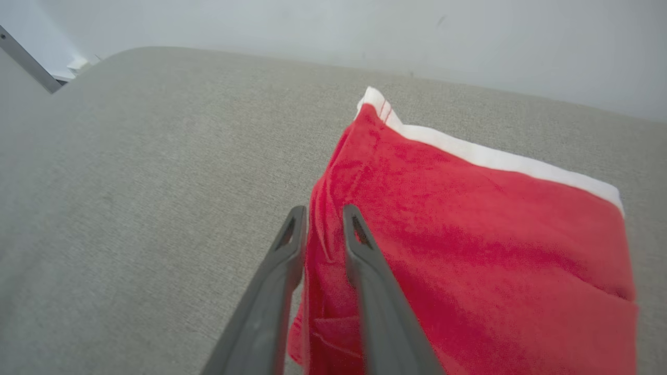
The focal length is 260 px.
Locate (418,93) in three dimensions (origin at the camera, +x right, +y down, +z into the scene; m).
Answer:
(0.088, -0.117, 0.261)

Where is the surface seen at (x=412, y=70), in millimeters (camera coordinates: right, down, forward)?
(143, -246, 454)

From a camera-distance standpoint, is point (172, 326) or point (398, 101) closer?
point (172, 326)

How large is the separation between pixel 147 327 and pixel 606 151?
1.207ft

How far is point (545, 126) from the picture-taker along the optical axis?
8.60 inches

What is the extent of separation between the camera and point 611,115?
223 mm

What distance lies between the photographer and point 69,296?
0.183m

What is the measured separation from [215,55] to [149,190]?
23.9 cm

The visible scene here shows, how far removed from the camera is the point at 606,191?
17.5cm

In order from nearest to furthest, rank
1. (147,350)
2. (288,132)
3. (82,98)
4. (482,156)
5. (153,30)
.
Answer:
(147,350), (482,156), (288,132), (82,98), (153,30)

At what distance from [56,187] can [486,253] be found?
0.385 metres

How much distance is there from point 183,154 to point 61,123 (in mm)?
227

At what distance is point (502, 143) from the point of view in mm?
210

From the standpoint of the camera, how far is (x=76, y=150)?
26.8 cm

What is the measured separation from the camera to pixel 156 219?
0.667ft

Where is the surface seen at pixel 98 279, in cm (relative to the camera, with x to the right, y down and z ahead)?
(-17.6, 5.5, 18.5)

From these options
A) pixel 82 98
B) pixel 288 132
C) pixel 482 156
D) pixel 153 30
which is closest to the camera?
pixel 482 156

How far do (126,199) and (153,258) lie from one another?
7.2 centimetres

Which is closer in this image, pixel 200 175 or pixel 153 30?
pixel 200 175

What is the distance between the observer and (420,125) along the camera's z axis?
230 mm

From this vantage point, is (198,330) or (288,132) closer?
(198,330)

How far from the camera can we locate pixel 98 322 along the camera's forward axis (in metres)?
0.171

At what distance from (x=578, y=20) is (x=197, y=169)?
19.59 inches
